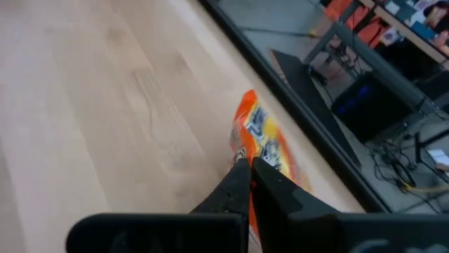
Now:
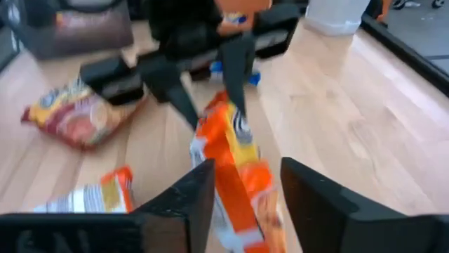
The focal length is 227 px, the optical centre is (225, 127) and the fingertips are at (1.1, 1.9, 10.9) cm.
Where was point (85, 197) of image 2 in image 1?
out of view
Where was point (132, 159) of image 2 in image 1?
out of view
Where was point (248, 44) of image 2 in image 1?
out of view
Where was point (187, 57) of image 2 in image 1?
out of view
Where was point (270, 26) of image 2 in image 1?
out of view
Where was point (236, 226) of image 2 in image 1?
out of view
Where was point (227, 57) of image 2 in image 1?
out of view
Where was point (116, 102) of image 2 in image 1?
out of view
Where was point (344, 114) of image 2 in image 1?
[127, 60]
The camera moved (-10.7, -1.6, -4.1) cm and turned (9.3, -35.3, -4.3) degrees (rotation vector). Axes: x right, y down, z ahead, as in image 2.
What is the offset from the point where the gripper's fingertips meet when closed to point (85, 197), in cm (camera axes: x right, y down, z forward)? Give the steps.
Match in image 1: out of view, so can't triangulate
Estimated depth ≈ 19.6 cm
Right of the camera = (x - centre x) × depth / focal length = (85 - 225) × 19.6 / 227 = -12.1 cm
Down from the camera = (y - centre y) × depth / focal length = (197 - 127) × 19.6 / 227 = 6.0 cm
Offset = (right, down, depth) - fingertips = (-12.1, 6.0, 19.6) - (1.1, 1.9, 10.9) = (-13.2, 4.1, 8.7) cm
If I closed now, would that point be between the fingertips? no
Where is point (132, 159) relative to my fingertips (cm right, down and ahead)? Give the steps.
Match in image 1: out of view, so can't triangulate
Estimated depth ≈ 26.3 cm
Right of the camera = (x - centre x) × depth / focal length = (132 - 225) × 26.3 / 227 = -10.8 cm
Down from the camera = (y - centre y) × depth / focal length = (159 - 127) × 26.3 / 227 = 3.7 cm
Offset = (right, down, depth) - fingertips = (-10.8, 3.7, 26.3) - (1.1, 1.9, 10.9) = (-11.9, 1.8, 15.4) cm
If I closed now, would that point be between the fingertips? no
